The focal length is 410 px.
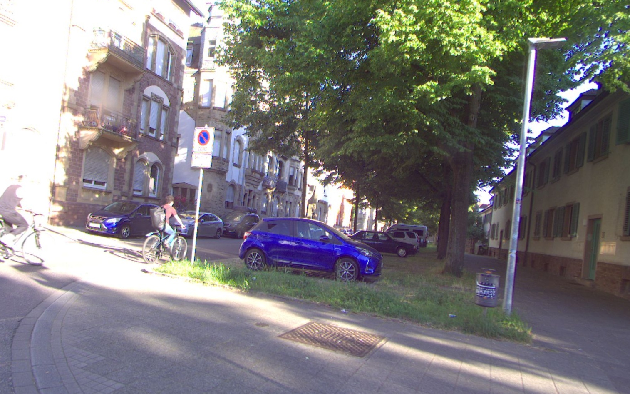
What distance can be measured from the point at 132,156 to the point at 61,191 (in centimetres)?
488

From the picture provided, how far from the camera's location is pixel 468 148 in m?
11.2

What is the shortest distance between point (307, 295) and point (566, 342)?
4.15 metres

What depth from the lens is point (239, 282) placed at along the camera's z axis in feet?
26.5

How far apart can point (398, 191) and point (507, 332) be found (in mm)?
27359

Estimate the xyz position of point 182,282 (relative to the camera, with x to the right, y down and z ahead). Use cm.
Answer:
(-268, 166, 799)

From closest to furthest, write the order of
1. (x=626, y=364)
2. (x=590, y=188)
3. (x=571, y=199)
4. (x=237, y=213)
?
(x=626, y=364) < (x=590, y=188) < (x=571, y=199) < (x=237, y=213)

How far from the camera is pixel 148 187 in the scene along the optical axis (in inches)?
938

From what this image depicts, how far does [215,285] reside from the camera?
7.95 meters

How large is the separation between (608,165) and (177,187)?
2700 cm

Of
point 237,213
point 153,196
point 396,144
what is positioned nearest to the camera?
point 396,144

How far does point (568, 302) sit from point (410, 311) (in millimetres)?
5991

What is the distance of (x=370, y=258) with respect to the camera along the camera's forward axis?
406 inches

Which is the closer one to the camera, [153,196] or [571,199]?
[571,199]

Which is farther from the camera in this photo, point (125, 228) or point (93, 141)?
point (93, 141)

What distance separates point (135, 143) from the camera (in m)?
20.7

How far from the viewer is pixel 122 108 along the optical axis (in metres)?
21.1

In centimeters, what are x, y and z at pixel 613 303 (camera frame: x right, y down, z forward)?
(783, 273, 1125)

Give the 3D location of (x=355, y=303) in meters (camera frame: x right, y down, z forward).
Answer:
(0.71, 1.82, 7.25)

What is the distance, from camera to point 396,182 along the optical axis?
29399 millimetres

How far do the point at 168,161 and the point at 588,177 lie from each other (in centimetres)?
2168

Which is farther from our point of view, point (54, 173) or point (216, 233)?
point (216, 233)

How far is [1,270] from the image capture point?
274 inches
